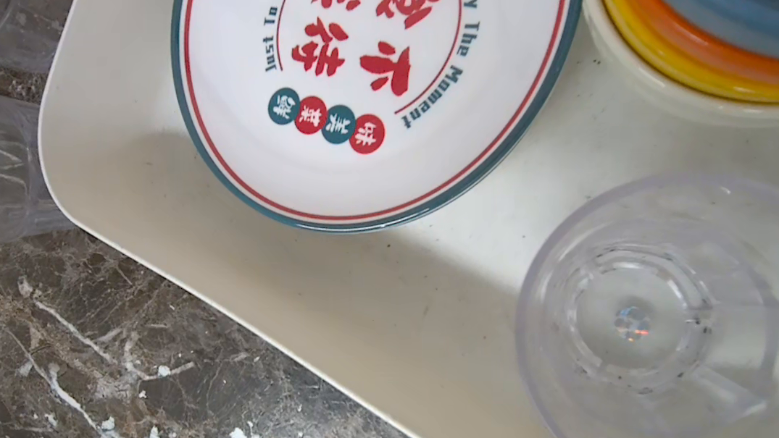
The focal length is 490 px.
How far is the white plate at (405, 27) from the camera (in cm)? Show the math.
Real size ≈ 19.5 cm
Edge pixels: (173, 27), (573, 27)
Apparent size = 573 - 173 = 400 px
Distance = focal length × real size / apparent size = 490 × 19.5 / 400 = 23.9 cm
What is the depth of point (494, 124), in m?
0.204
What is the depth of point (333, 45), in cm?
24.7
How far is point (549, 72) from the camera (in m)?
0.191
